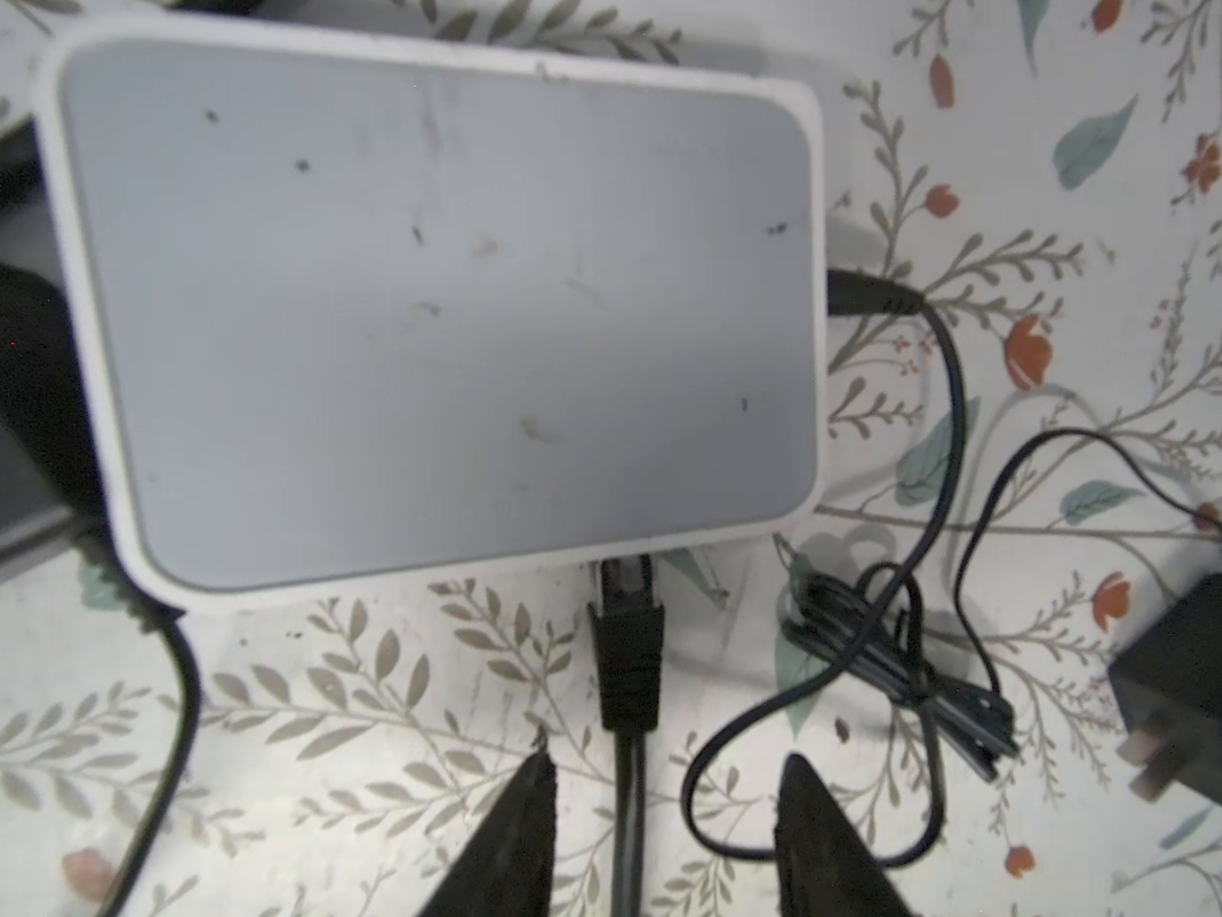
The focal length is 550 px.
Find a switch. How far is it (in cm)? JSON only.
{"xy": [440, 310], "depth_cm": 7.9}
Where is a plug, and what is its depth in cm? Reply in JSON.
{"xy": [630, 664], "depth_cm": 9.9}
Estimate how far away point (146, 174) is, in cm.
6.8
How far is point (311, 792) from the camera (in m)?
0.100
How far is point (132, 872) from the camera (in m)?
0.092
